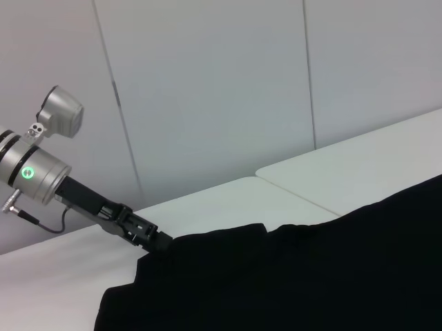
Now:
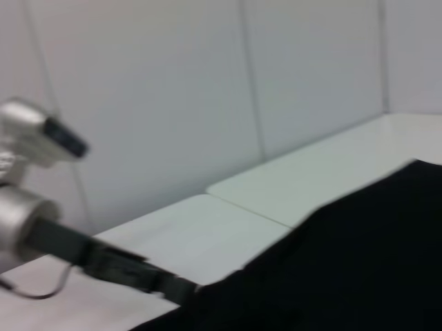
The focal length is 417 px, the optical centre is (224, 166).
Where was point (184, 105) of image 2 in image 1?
[240, 85]
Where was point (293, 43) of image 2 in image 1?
[358, 26]
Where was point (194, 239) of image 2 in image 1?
[243, 221]
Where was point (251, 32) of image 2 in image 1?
[315, 12]
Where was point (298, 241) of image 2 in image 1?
[351, 232]
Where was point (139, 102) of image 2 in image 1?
[196, 79]
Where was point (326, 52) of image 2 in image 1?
[392, 37]
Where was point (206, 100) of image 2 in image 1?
[262, 81]
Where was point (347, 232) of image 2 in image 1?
[405, 227]
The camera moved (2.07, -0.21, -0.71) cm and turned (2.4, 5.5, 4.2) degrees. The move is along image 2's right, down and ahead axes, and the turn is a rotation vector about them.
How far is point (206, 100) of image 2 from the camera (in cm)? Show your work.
Match in image 1: (262, 81)
Lens distortion: small
Without the rotation = (262, 81) rotated by (-2.4, -5.5, -4.2) degrees = (216, 98)
Parallax in x = 216 - 206 = 10 px
Pixels from centre = 216 - 224 = -8 px
Depth = (focal length · move right - pixels from centre · move ahead) / parallax = (417 · 2.07 - (-8) · (-0.71)) / 10 = (863.19 - 5.68) / 10 = 857.51 / 10 = 85.8 cm
